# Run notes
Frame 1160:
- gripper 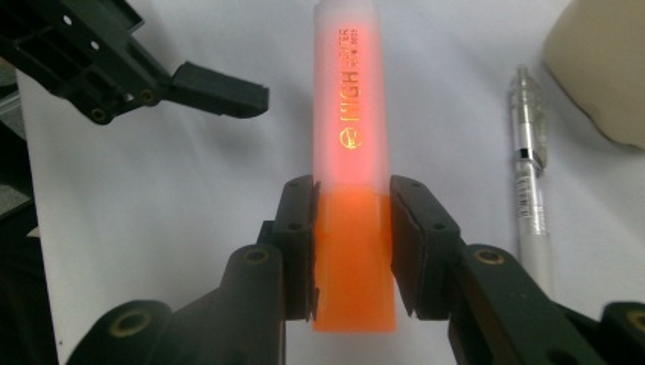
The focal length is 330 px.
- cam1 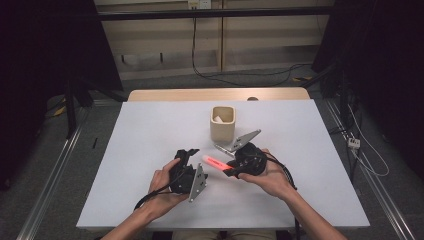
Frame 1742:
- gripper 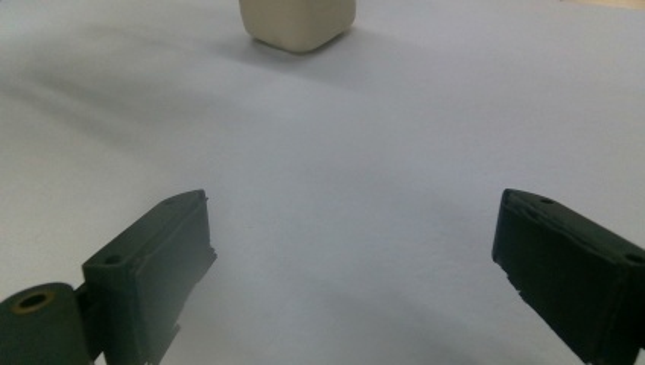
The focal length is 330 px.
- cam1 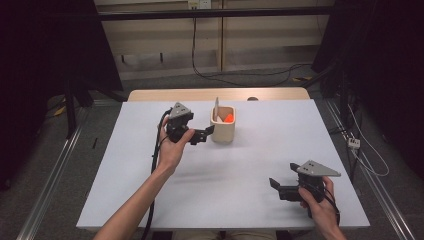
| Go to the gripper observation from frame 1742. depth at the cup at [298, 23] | 24.7 centimetres. |
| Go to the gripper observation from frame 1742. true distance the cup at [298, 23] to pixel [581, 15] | 25.4 centimetres. |
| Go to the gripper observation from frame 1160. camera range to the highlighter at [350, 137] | 8.7 centimetres. |
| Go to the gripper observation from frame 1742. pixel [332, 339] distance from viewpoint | 12.5 centimetres. |
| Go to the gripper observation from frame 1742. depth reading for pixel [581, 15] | 29.2 centimetres. |
